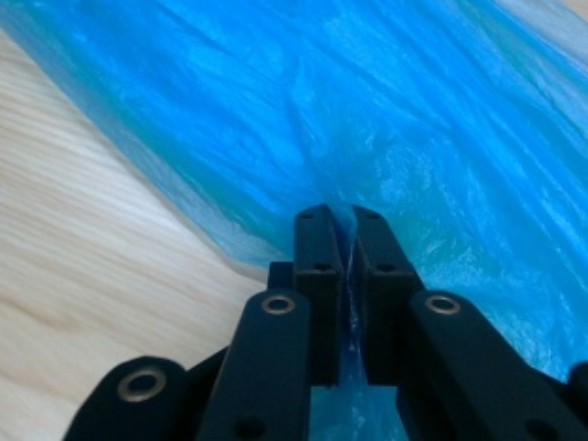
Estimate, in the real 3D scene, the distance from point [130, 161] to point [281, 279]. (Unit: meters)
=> ~0.06 metres
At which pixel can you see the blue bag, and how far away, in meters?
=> [423, 138], 0.13 metres
